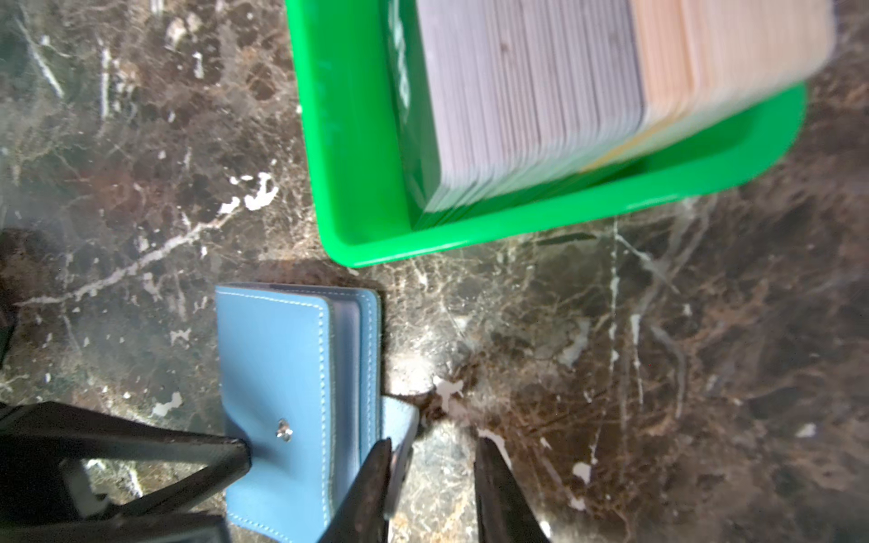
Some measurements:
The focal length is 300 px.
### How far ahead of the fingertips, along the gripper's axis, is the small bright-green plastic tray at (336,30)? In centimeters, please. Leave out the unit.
5.0

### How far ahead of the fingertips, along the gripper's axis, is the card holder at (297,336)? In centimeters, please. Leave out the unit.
3.0

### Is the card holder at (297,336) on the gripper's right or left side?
left

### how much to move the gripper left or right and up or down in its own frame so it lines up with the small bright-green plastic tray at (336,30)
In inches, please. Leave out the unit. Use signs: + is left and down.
1.1, -4.3

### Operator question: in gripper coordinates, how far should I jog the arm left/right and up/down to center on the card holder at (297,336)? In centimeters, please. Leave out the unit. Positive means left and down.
4.8, -2.1

